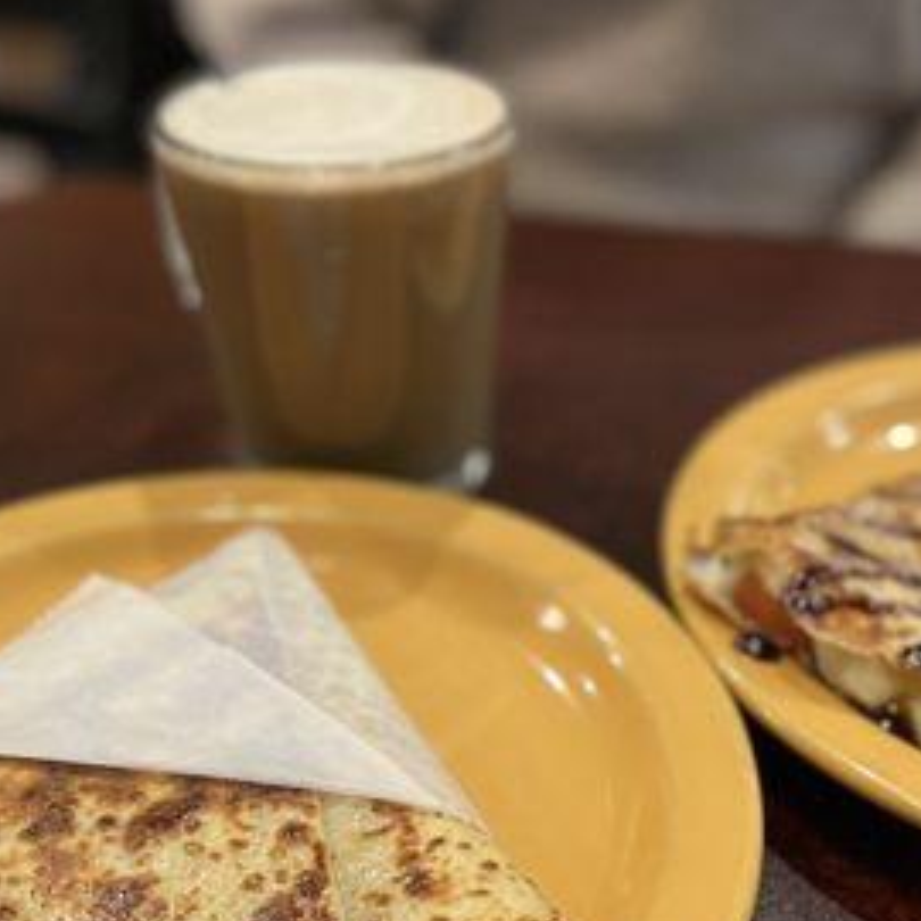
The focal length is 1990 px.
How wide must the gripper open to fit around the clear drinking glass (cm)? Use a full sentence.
The estimated width of the clear drinking glass is 8.8 centimeters.
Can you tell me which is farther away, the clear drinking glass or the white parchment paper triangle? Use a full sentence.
Of the pair the clear drinking glass and the white parchment paper triangle, the one farther out is the clear drinking glass.
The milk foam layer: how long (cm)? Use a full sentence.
In real life, the milk foam layer is about 9.3 centimeters long.
